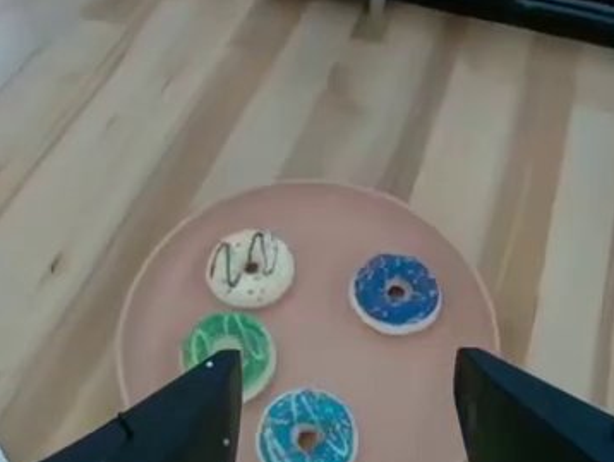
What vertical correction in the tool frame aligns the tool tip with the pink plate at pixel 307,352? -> 8.5 centimeters down
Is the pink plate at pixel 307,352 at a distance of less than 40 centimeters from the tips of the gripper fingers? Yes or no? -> Yes
